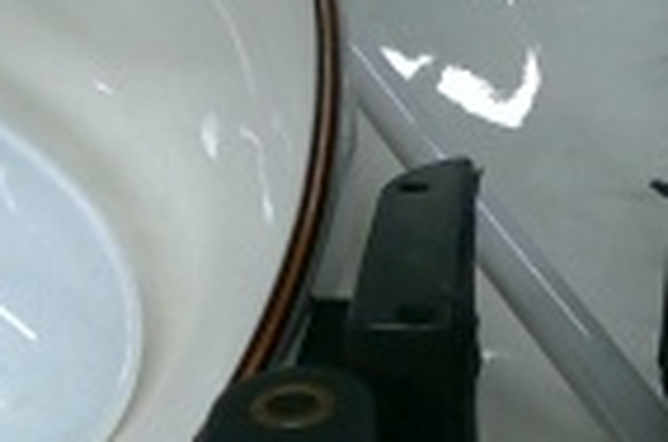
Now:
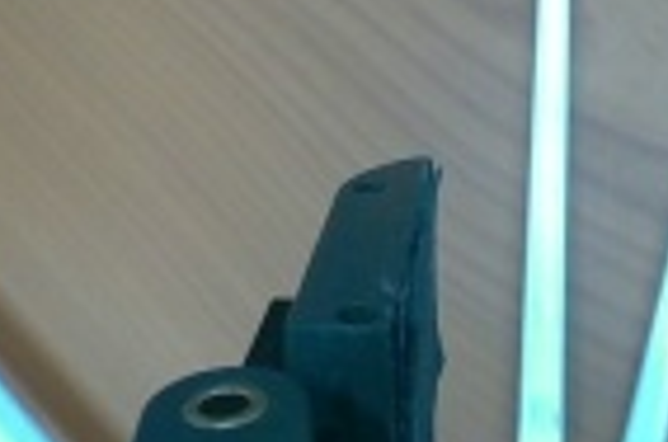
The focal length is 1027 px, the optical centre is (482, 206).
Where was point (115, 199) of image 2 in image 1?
out of view
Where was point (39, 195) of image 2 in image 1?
out of view
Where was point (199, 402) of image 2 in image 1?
on the gripper
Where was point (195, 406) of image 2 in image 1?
on the gripper
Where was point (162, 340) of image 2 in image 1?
out of view
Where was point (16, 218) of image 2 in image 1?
out of view
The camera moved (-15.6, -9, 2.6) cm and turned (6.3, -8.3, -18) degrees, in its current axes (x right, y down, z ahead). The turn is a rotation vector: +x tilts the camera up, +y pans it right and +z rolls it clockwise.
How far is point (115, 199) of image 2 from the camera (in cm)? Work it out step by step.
Same point in image 1: out of view, so can't triangulate
Depth by eye ≈ 19.1 cm
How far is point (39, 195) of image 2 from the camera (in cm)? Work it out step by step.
Same point in image 1: out of view, so can't triangulate
Depth by eye ≈ 19.3 cm
